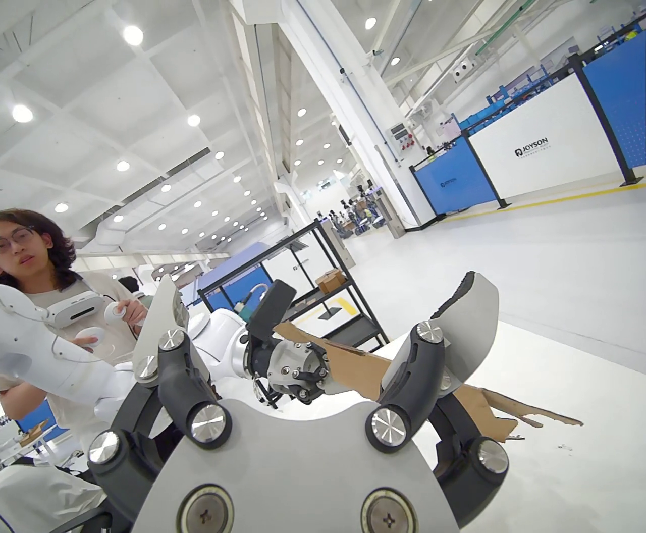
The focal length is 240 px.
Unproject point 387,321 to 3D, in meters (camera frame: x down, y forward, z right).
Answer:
(0.548, 2.164, 0.699)

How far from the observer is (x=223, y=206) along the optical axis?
599.9 centimetres

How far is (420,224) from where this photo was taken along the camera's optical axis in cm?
396.9

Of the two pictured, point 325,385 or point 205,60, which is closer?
point 325,385

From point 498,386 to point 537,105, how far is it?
319.1 cm

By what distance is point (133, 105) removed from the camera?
3.14 metres

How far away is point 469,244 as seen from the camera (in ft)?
8.95

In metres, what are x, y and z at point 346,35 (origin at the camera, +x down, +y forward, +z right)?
(-2.967, 3.028, 0.511)

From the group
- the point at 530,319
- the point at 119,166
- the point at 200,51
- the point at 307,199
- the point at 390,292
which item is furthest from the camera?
the point at 307,199

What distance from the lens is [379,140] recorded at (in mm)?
3421

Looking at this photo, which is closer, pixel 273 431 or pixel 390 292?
pixel 273 431

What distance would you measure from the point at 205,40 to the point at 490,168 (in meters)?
3.98

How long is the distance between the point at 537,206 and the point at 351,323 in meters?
2.72

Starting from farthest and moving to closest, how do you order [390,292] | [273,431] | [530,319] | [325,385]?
[390,292] > [530,319] > [325,385] > [273,431]

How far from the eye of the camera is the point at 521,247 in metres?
2.04

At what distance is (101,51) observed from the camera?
2439 mm

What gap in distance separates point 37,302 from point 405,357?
0.99 m

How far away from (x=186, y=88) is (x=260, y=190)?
114.30 inches

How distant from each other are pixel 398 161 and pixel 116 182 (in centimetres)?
455.6

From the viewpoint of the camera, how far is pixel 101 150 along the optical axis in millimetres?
3368

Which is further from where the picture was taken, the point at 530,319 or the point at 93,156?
the point at 93,156

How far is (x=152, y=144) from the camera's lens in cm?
377.9

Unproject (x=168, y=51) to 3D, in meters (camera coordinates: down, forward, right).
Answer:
(-2.580, 2.833, -1.706)
